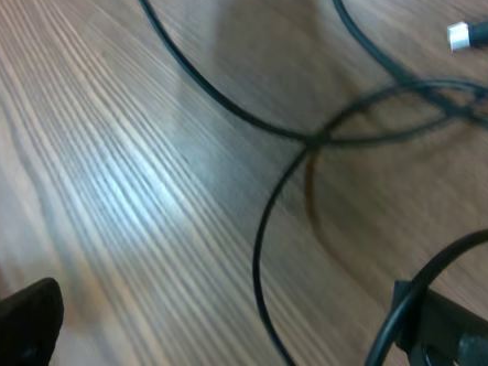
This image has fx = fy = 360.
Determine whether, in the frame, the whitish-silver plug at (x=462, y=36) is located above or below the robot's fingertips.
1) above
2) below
1) above
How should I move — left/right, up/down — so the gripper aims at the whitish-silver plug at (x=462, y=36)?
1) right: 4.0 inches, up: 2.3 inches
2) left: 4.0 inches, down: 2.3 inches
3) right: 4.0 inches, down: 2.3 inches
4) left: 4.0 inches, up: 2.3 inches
1) right: 4.0 inches, up: 2.3 inches
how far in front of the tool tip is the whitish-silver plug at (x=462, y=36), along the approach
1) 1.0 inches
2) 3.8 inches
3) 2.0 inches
2) 3.8 inches
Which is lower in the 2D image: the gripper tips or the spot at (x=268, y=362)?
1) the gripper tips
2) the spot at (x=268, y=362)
2) the spot at (x=268, y=362)
